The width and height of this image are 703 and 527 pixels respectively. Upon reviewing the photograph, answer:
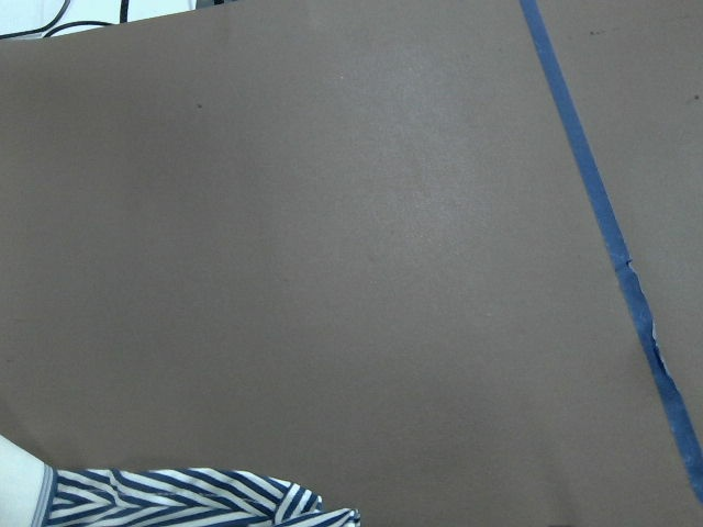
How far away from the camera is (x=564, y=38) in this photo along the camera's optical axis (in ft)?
1.039

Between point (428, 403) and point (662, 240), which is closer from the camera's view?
point (428, 403)

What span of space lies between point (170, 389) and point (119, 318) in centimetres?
4.9

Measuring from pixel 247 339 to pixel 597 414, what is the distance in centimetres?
17.7

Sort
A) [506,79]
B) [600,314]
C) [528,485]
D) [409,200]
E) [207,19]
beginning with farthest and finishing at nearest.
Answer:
[207,19] > [506,79] > [409,200] > [600,314] > [528,485]

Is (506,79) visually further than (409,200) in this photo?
Yes

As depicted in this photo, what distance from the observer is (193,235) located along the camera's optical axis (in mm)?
286

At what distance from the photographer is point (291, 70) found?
1.050 ft

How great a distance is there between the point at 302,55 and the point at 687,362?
0.278m

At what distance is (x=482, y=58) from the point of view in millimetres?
315

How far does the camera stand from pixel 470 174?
290 millimetres

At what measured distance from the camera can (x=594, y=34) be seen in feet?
1.039

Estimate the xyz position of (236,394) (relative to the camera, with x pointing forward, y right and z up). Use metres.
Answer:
(0.256, -0.059, -0.067)

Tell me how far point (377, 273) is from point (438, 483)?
0.352ft

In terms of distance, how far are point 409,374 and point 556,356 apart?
7.4 centimetres

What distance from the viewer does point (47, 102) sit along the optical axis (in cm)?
32.2

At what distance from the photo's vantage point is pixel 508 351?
256mm

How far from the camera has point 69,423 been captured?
0.257 meters

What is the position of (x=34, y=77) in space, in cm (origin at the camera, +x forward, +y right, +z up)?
(32.9, -20.7, 12.0)

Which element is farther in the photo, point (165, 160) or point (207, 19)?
point (207, 19)

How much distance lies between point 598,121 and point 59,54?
0.343 metres

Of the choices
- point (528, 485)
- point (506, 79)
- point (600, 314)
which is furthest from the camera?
point (506, 79)

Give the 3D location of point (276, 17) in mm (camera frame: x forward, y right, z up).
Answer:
(335, -51, 162)
